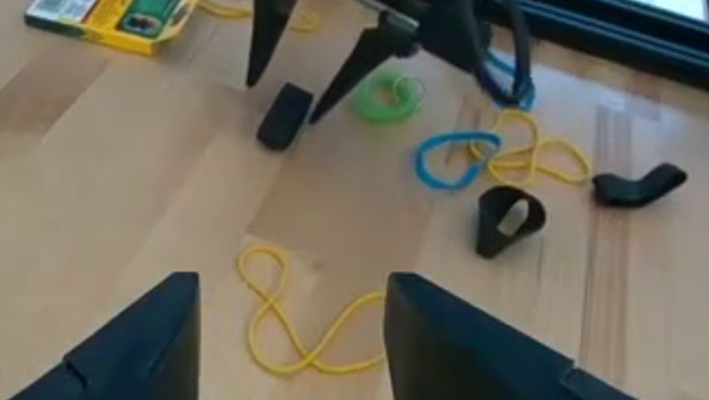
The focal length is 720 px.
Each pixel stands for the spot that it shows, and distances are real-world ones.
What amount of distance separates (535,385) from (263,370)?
287 mm

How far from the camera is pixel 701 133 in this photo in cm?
57.7

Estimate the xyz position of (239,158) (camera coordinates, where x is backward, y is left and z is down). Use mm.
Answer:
(-442, 73, -26)

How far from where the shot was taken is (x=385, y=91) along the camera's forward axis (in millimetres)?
521

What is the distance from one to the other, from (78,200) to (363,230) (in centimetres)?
16.6

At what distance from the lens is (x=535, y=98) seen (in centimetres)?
55.9

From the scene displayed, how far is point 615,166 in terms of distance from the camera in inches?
20.64

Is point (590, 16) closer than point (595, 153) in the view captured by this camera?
No

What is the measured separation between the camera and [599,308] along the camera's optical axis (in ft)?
1.418

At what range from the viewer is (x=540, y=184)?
19.38 inches

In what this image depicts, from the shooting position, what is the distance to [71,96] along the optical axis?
443 mm

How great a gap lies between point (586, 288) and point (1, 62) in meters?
0.394

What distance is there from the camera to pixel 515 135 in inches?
20.52

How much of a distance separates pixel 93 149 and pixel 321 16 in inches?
9.20

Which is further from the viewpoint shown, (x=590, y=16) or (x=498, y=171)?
(x=590, y=16)

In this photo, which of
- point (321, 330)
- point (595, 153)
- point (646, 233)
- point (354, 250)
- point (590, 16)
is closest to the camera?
point (321, 330)

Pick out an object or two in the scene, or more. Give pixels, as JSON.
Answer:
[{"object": "yellow rubber band", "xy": [310, 359]}]

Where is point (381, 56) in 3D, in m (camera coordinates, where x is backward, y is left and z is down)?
(-0.424, -0.014, -0.084)
